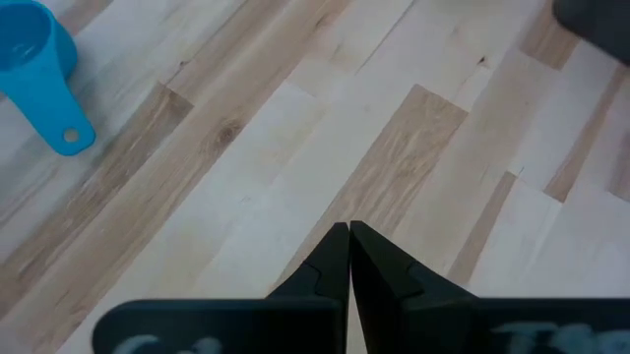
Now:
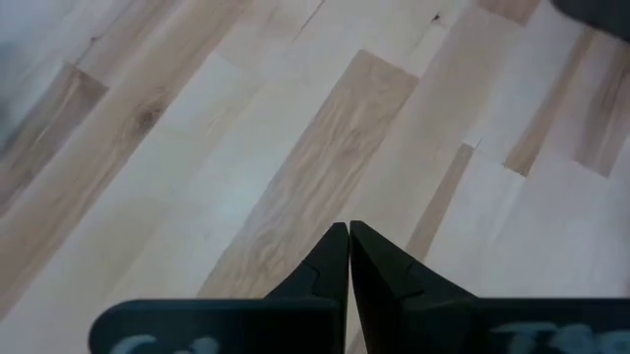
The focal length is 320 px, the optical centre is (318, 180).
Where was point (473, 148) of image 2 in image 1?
[516, 176]
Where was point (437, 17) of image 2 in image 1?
[483, 60]
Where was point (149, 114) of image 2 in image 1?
[229, 130]
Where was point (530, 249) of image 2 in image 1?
[568, 268]
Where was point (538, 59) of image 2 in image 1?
[574, 100]
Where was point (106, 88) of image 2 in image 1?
[192, 106]
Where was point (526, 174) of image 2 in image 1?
[563, 201]
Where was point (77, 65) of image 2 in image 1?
[167, 85]
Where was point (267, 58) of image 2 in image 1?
[333, 87]
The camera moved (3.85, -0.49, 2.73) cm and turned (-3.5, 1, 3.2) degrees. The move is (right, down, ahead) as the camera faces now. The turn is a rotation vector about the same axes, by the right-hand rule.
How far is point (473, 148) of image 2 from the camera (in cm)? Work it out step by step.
Same point in image 1: (516, 176)
Lens distortion: small
With the camera's turn undone = (516, 176) rotated by (3.5, -1, -3.2) degrees = (508, 146)
Shift in x = 508 - 473 = 35 px
Pixels from centre = 508 - 318 = 190 px
Depth = (focal length · move right - pixels from centre · move ahead) / shift = (320 · 3.85 - 190 · 2.73) / 35 = (1232 - 518.7) / 35 = 713.3 / 35 = 20.4 cm
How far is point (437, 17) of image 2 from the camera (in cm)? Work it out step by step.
Same point in image 1: (483, 60)
Lens distortion: small
With the camera's turn undone = (483, 60) rotated by (3.5, -1, -3.2) degrees = (473, 29)
Shift in x = 473 - 437 = 36 px
Pixels from centre = 473 - 318 = 155 px
Depth = (focal length · move right - pixels from centre · move ahead) / shift = (320 · 3.85 - 155 · 2.73) / 36 = (1232 - 423.15) / 36 = 808.85 / 36 = 22.5 cm
